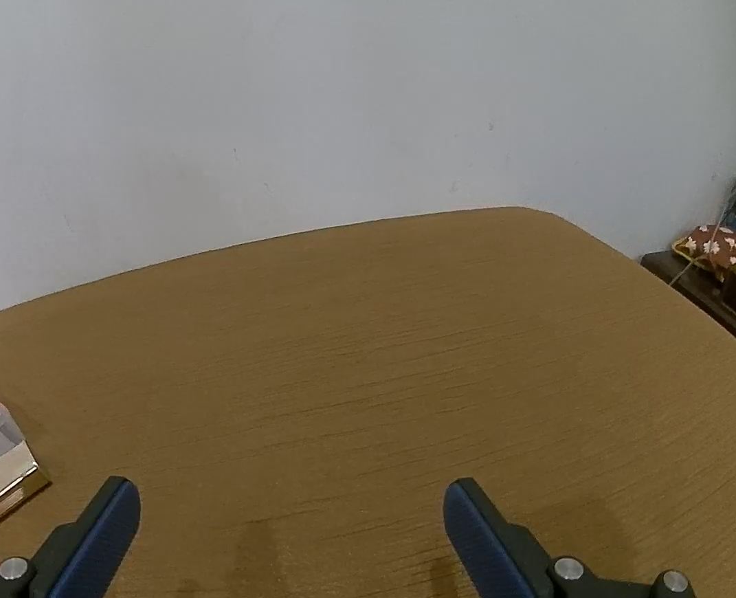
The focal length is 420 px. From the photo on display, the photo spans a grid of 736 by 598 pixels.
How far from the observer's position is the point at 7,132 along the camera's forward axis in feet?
1.025

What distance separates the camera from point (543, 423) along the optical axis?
224 mm

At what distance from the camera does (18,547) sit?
143 mm

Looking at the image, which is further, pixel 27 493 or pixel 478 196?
pixel 478 196

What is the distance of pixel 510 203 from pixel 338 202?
0.229 metres

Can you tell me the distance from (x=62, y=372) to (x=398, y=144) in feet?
1.344

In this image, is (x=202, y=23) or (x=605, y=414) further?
(x=202, y=23)

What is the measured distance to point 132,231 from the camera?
0.418 metres

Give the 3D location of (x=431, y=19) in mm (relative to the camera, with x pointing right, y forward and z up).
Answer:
(86, 400, 319)

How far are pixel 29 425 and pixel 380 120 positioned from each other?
0.442 metres

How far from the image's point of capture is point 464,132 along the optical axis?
471 millimetres

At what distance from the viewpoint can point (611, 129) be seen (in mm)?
525

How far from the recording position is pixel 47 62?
0.293 meters

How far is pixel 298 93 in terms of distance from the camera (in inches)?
15.68

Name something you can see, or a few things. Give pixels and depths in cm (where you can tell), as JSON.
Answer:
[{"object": "brown wood-grain table", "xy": [366, 366]}, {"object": "floral cloth", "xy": [720, 244]}, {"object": "plain white wall", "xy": [262, 91], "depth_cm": 38.7}]

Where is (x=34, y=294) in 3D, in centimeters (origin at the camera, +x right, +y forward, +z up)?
(-41.8, 41.3, 2.4)

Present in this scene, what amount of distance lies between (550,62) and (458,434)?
501 mm

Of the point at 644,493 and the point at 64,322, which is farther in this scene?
the point at 64,322
